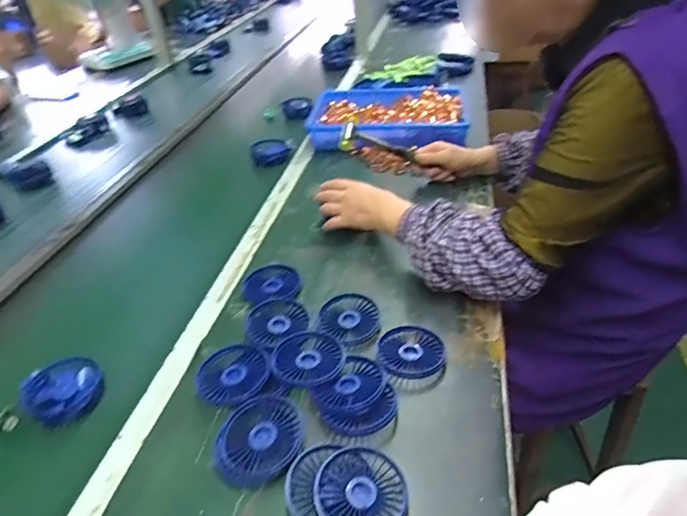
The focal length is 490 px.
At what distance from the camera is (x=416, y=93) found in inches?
48.07

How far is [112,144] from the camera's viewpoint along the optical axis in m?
1.383

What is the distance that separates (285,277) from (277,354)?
0.170 m

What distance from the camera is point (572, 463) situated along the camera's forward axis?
1.084 metres

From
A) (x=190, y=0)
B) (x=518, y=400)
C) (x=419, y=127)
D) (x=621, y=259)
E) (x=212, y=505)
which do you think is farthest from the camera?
(x=190, y=0)

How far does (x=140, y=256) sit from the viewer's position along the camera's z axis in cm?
99.8

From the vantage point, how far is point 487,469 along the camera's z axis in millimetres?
489

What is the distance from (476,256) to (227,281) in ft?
1.273

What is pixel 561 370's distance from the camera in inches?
29.07

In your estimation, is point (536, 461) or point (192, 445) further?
point (536, 461)

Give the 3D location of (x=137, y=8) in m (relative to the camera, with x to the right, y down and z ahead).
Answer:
(-0.761, -0.924, 1.837)

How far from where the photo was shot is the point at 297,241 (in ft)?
2.742

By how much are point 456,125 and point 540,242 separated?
0.510 meters

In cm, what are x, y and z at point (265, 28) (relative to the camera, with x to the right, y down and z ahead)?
(-36.3, -107.7, 229.6)

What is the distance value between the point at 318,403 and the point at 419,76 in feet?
3.914

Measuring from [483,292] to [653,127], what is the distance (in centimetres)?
26.9

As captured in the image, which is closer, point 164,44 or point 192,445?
point 192,445

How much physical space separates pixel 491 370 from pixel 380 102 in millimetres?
829

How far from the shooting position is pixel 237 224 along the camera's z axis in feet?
3.486

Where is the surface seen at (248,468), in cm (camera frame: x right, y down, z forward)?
(-9.6, 21.4, 49.9)

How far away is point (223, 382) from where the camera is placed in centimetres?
58.3

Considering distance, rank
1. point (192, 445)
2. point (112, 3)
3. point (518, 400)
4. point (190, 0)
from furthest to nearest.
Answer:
point (190, 0)
point (112, 3)
point (518, 400)
point (192, 445)

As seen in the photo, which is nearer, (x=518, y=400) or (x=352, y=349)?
(x=352, y=349)
